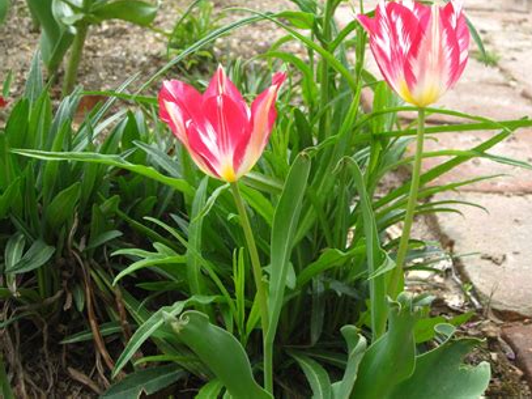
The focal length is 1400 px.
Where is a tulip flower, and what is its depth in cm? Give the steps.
Position in the image: (220, 123)
Edges: (160, 102), (268, 139)
Span in the image = √((268 - 160)² + (139 - 102)²) = 114 px
True span ≈ 6.5 cm
Depth = focal length · true span / span in the image = 1400 · 6.5 / 114 = 79.8 cm
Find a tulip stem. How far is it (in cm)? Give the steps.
Position in the image: (259, 287)
Edges: (235, 182), (272, 391)
Span in the image = √((272 - 235)² + (391 - 182)²) = 212 px
True span ≈ 12.8 cm
Depth = focal length · true span / span in the image = 1400 · 12.8 / 212 = 84.5 cm
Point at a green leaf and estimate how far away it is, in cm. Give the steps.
Position in the image: (285, 236)
Edges: (268, 339), (301, 153)
Span in the image = √((301 - 268)² + (339 - 153)²) = 189 px
True span ≈ 11.4 cm
Depth = focal length · true span / span in the image = 1400 · 11.4 / 189 = 84.4 cm
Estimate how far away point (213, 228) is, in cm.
107.9
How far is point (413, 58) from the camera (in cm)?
82.5
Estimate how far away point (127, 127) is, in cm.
114.5
